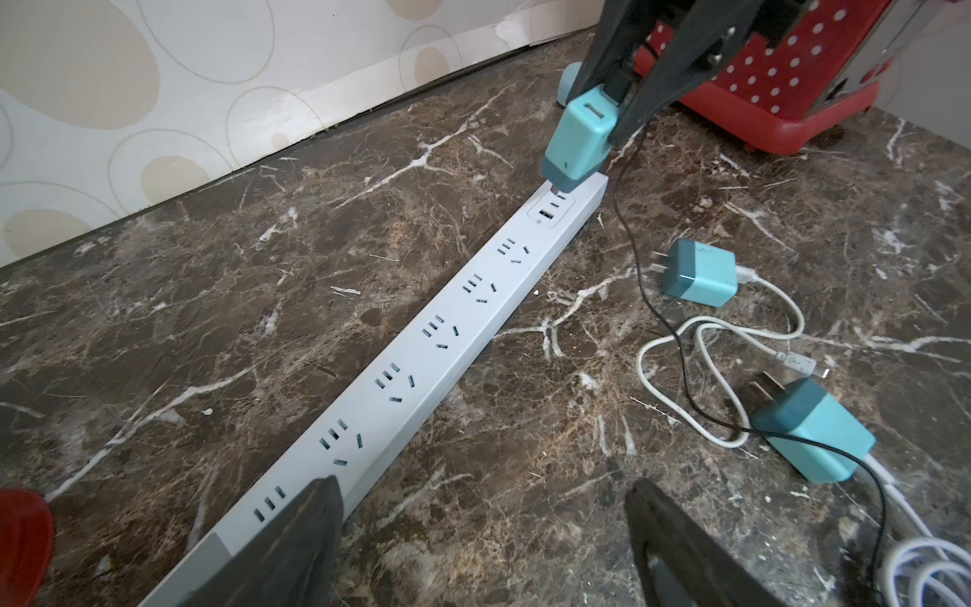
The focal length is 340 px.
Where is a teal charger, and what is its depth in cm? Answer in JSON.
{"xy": [575, 141], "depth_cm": 19.2}
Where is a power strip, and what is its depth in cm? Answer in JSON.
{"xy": [420, 358], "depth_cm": 21.9}
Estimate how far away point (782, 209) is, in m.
0.33
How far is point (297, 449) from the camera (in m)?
0.19
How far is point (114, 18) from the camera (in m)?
0.28
